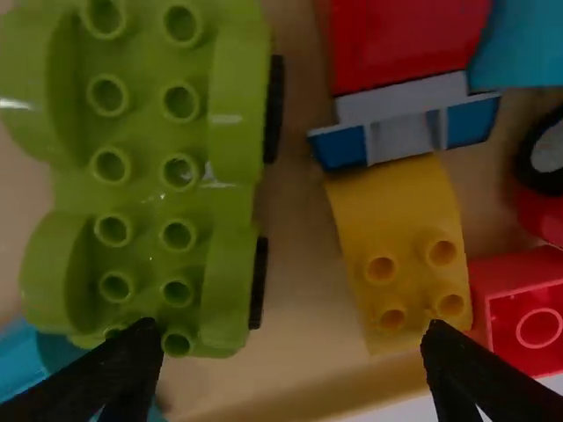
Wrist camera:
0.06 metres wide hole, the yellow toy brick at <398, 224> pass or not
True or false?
true
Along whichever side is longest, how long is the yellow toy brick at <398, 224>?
approx. 0.048 metres
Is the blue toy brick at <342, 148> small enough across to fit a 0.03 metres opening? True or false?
true
